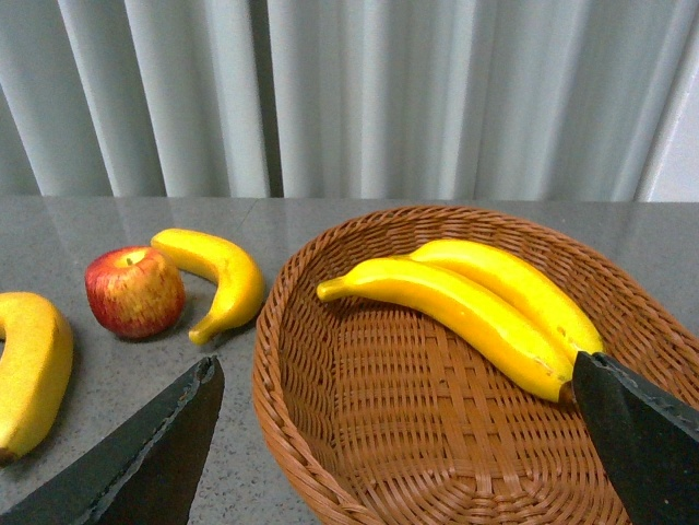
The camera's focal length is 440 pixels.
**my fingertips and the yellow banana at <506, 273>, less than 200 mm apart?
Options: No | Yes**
No

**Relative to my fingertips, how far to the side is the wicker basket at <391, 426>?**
Right 0.7 in

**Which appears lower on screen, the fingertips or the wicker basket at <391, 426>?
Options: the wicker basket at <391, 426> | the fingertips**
the wicker basket at <391, 426>

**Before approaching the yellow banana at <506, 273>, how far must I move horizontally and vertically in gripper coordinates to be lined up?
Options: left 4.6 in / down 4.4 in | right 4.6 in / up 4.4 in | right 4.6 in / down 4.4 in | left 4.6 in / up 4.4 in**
right 4.6 in / down 4.4 in

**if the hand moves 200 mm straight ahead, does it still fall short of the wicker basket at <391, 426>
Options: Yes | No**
No

